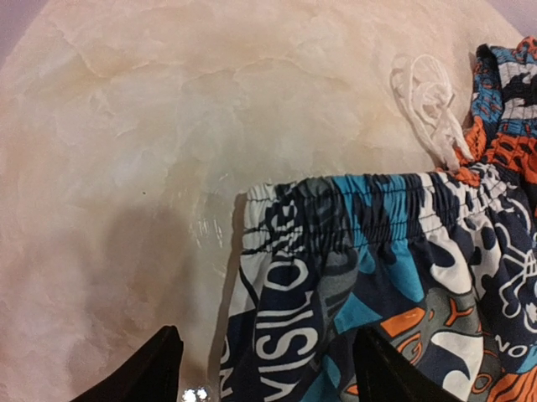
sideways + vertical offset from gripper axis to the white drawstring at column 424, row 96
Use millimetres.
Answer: 104 millimetres to the right, then 79 millimetres up
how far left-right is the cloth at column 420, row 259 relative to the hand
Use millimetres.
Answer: 66 millimetres to the right
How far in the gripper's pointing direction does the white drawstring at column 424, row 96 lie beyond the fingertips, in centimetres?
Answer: 11.4 centimetres
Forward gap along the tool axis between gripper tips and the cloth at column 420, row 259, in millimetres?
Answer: 27 millimetres
